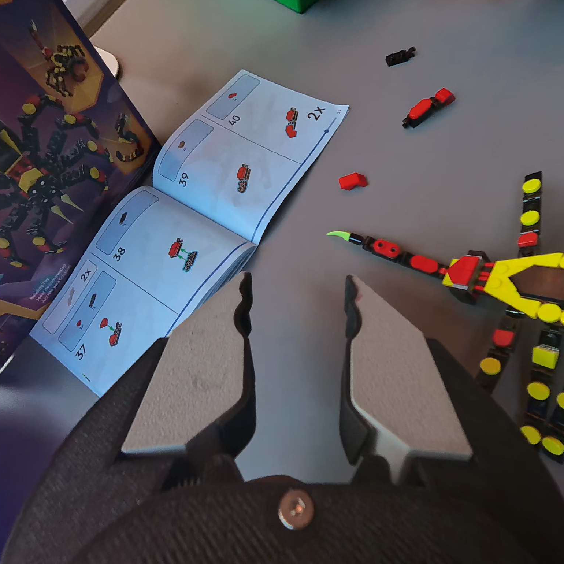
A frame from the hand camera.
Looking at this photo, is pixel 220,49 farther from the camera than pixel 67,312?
yep
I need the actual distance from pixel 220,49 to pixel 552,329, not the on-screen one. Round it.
Straight-line distance, pixel 220,49 to pixel 552,329: 13 in.
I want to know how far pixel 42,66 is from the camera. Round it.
Pixel 42,66 sits 6 in from the camera.
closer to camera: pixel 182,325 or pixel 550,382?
Of pixel 182,325 and pixel 550,382, the lower depth value goes to pixel 182,325.
